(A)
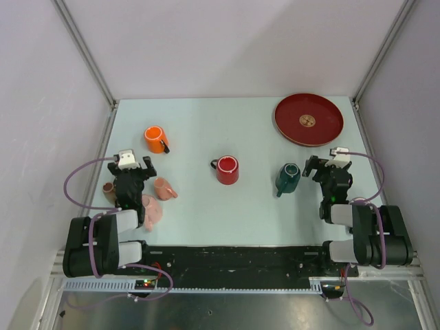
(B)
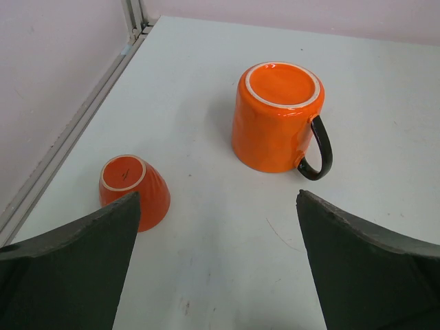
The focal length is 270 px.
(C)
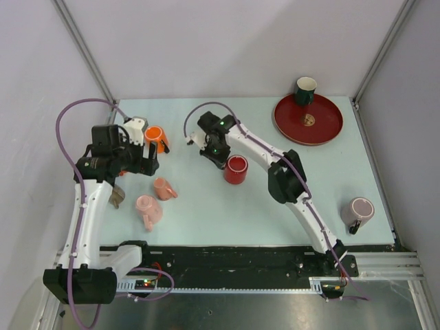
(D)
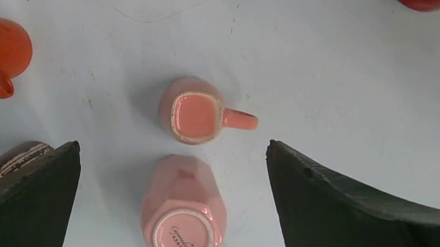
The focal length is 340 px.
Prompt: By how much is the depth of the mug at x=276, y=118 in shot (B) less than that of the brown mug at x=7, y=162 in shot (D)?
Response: 6.9 centimeters

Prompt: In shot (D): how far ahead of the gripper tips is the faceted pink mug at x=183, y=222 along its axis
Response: 1.5 centimeters

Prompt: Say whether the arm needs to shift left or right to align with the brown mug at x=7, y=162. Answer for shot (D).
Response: Left

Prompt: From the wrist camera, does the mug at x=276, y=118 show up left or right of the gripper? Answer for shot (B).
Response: Right

